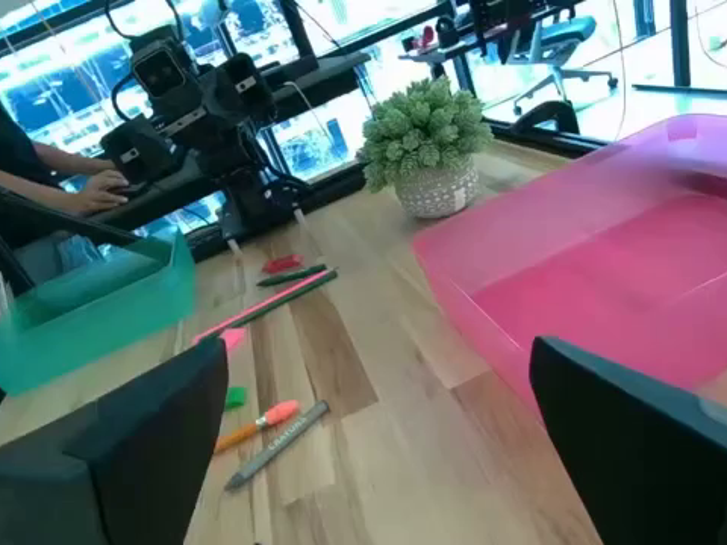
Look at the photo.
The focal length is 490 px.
To point right at the orange pencil at pixel x=279, y=414, I need to shift 5.4 cm to the left and 16.5 cm down.
To be level with the orange pencil at pixel x=279, y=414, the gripper must still advance 20.4 cm.
